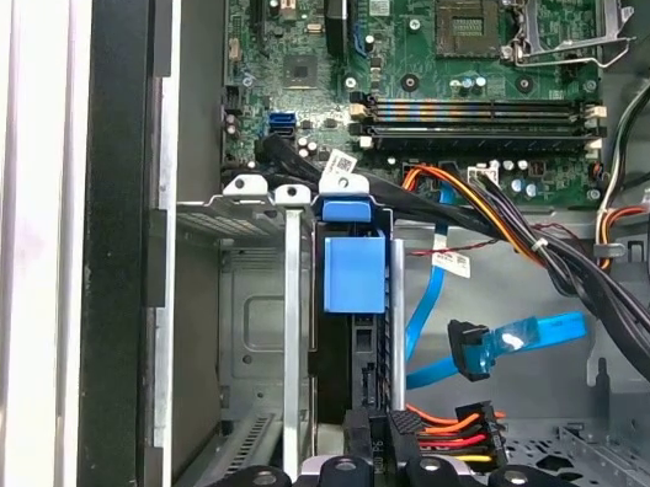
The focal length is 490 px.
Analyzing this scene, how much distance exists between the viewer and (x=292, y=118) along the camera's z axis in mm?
310

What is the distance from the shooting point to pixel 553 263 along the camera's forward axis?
24.5 cm

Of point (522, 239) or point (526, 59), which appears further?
point (526, 59)

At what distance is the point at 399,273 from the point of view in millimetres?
178

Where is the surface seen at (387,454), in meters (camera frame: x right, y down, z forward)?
(0.019, 0.064, 0.146)

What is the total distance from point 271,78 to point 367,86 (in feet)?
0.205

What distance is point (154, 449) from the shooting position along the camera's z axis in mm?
157

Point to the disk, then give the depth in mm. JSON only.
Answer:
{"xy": [353, 349], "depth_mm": 170}

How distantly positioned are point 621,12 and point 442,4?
0.108 meters

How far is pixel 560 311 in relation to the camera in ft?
1.051

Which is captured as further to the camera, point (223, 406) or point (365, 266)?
point (223, 406)

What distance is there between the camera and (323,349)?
172 millimetres

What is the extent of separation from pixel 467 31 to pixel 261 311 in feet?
0.748

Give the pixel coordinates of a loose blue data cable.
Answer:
(511, 344)

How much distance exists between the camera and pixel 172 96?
165 millimetres

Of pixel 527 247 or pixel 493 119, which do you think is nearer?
pixel 527 247

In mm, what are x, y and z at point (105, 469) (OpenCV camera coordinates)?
(-67, 69, 151)

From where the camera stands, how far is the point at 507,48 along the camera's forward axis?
1.024ft

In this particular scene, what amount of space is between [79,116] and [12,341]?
0.521ft
